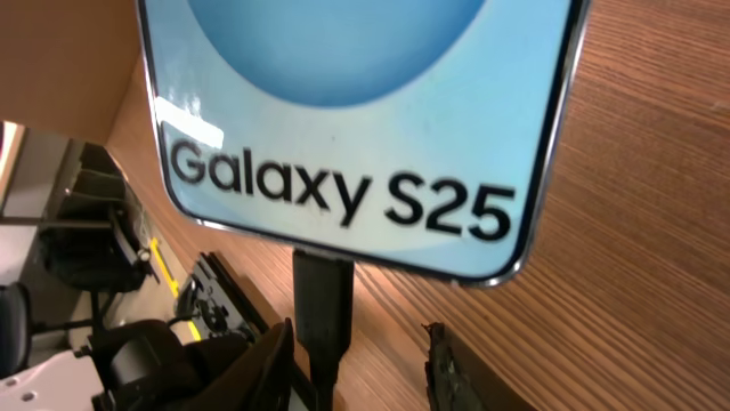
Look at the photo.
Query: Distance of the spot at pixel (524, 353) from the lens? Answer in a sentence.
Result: It's about 26.1 centimeters away.
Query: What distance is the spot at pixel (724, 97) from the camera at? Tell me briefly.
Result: 21.5 centimeters, roughly.
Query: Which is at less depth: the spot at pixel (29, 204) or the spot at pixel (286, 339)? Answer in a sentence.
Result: That would be the spot at pixel (286, 339).
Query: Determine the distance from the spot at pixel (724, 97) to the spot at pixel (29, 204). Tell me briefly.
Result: Close to 249.3 centimeters.
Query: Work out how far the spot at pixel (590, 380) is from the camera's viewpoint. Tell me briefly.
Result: Looks like 23.8 centimeters.
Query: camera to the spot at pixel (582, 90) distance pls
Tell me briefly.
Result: Roughly 25.5 centimeters from the viewpoint.
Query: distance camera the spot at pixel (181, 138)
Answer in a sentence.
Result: It's roughly 6.9 centimeters from the lens.
